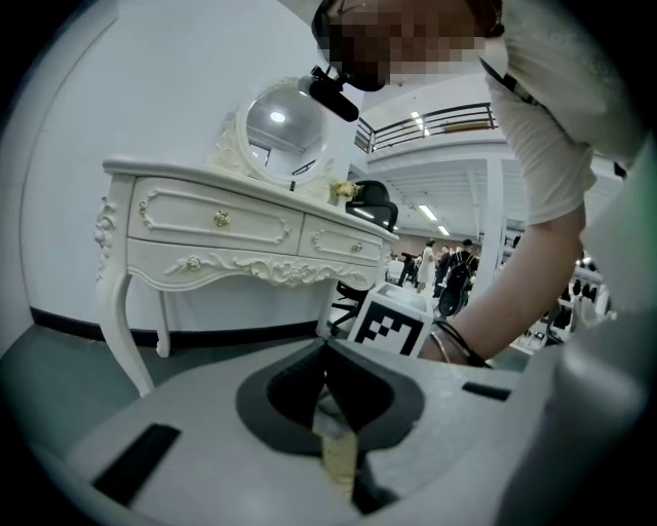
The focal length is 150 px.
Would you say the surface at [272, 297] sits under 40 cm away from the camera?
no
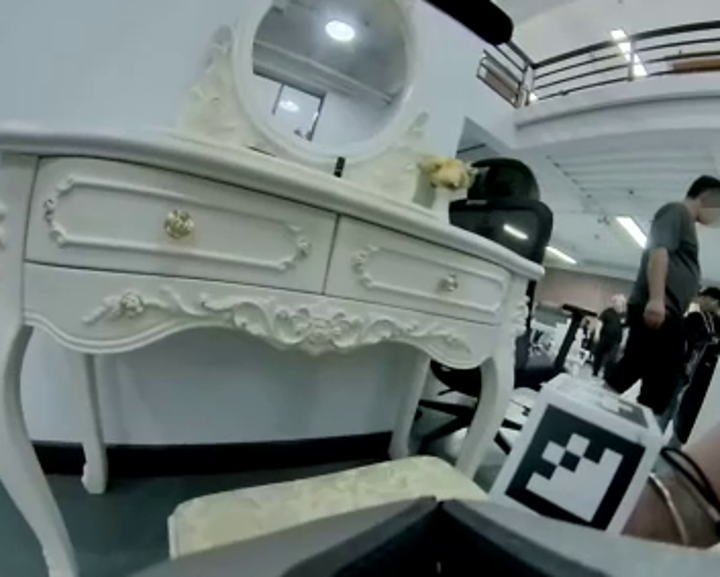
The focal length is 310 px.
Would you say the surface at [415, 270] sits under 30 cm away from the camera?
no
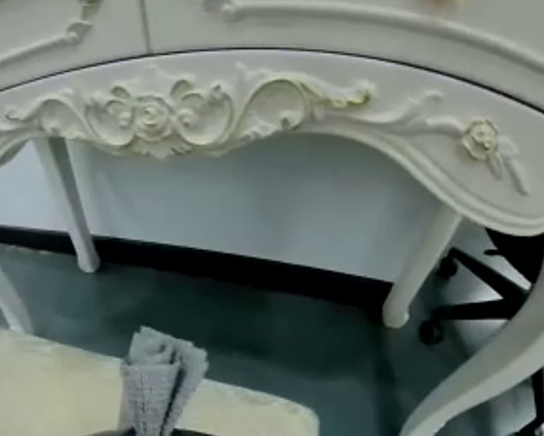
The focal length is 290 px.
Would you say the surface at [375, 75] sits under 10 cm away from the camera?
no
